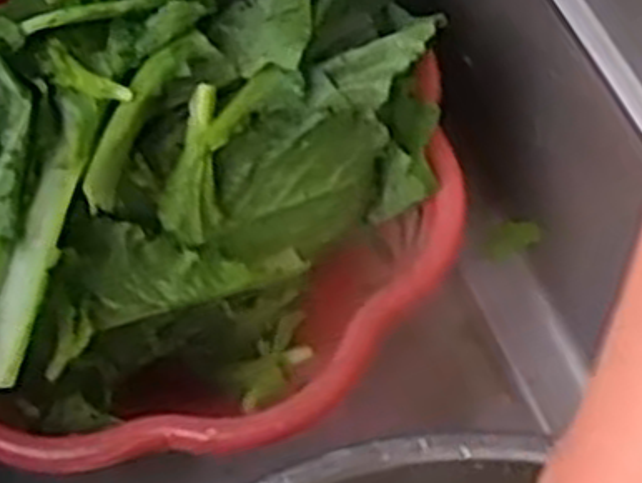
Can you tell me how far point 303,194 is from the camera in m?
0.473

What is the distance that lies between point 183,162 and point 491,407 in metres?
0.184

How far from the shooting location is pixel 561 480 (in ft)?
1.077

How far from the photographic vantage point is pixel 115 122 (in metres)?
0.414

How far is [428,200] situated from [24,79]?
16.2 cm

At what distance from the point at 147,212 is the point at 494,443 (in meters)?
0.150

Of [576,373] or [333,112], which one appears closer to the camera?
[333,112]

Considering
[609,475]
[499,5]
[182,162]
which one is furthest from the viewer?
[499,5]

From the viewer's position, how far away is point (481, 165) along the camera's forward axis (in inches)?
22.06

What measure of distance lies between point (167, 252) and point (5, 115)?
0.251 ft

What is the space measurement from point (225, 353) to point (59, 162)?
5.58 inches

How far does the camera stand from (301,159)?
46.5 centimetres

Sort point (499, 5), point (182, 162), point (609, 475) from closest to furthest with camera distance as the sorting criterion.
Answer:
point (609, 475) → point (182, 162) → point (499, 5)

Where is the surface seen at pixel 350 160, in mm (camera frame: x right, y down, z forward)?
(11, -32, 476)

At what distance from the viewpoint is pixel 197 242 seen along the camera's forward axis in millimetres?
446

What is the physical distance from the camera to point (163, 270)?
44.3 cm

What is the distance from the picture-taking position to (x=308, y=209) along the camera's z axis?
47.7 cm

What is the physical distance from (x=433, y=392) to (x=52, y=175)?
203 millimetres

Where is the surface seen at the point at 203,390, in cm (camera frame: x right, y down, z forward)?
(-4.9, 6.3, 51.4)

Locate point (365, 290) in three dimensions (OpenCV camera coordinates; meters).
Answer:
(0.019, 0.021, 0.526)

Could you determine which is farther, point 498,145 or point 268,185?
point 498,145

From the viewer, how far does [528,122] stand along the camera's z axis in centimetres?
52.5

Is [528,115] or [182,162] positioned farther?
[528,115]
